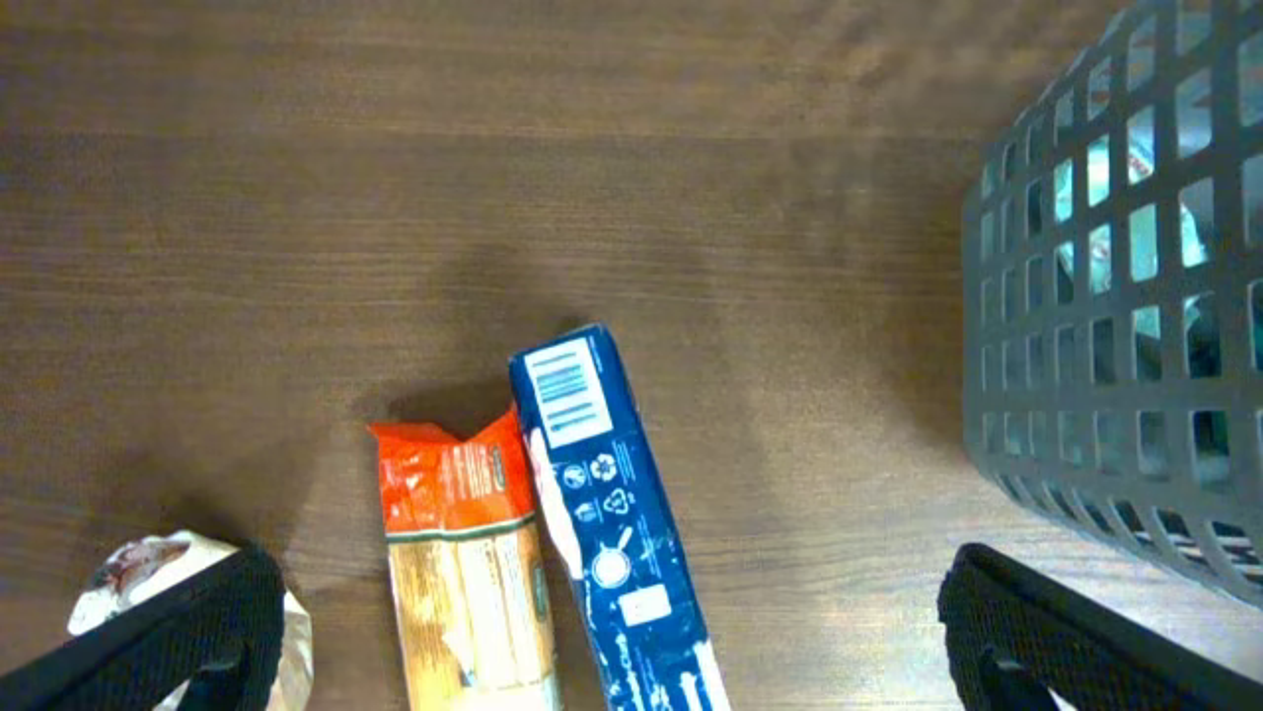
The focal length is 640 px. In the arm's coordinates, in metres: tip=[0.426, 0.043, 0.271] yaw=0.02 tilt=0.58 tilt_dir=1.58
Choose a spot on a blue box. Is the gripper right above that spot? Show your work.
Blue box: pixel (602, 514)
Where the gripper would land: (626, 484)
Offset right in the picture ≈ -0.011 m
Offset up in the picture ≈ -0.014 m
Picture right, in the arm's axes = (cos(yaw), sin(yaw)) = (cos(0.02), sin(0.02)) = (1.000, 0.020)
Picture up, in the arm's axes = (-sin(yaw), cos(yaw)) = (-0.020, 1.000)
Move = offset right × picture right + offset up × picture up = -0.011 × (1.000, 0.020) + (-0.014) × (-0.020, 1.000) = (-0.011, -0.014) m
Target = tip + move = (0.426, 0.043) + (-0.011, -0.014) = (0.415, 0.029) m
Distance to move = √((-0.011)² + (-0.014)²) = 0.018 m
Lined up (within 0.02 m)? 0.018 < 0.02, so yes
